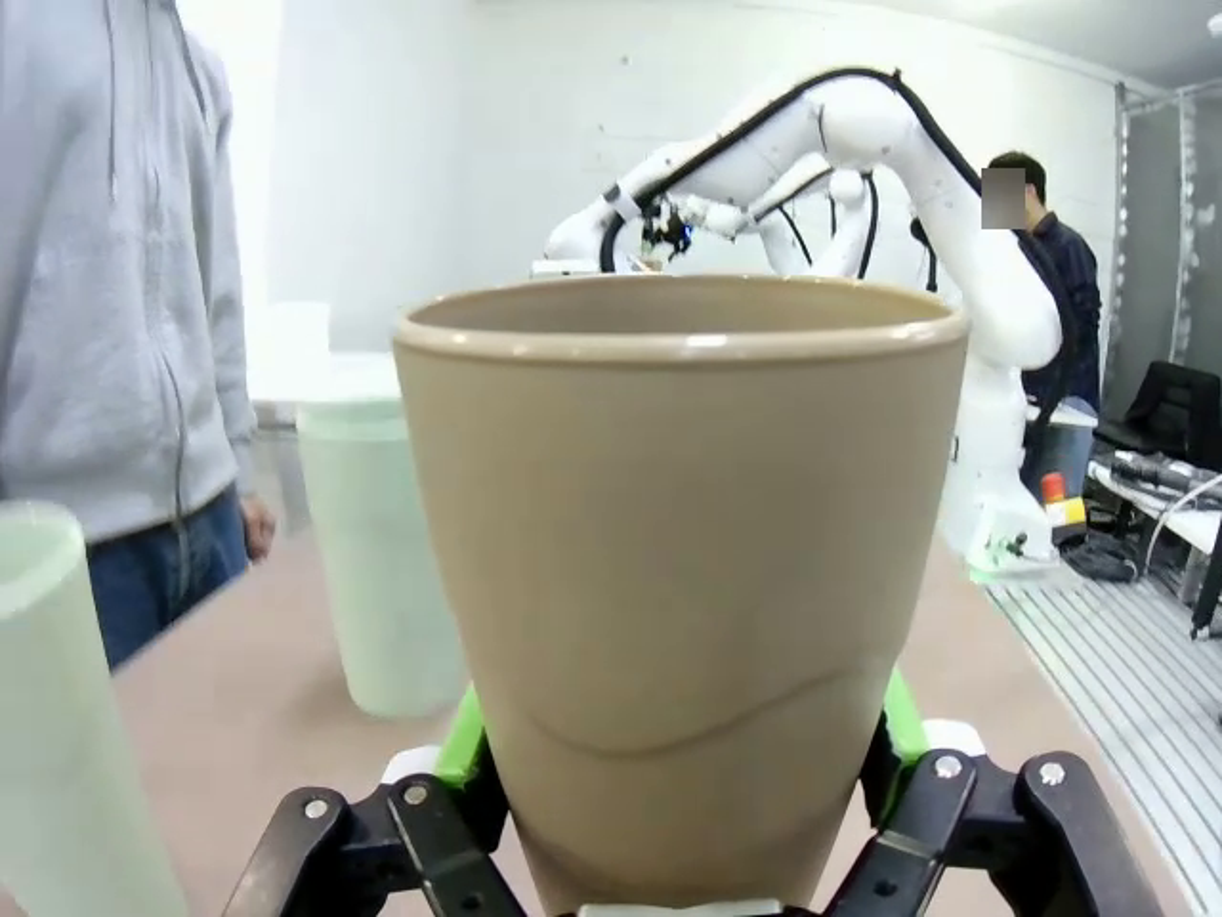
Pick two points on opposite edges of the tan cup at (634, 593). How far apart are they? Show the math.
Physical size: about 5.8 cm
Opposite edges: (449, 599), (919, 584)
Size in pixels = sqrt((919 - 449)^2 + (599 - 584)^2) = 470 px
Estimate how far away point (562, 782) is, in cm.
8.6
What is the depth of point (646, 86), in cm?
320.2
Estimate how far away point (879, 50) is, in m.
3.020
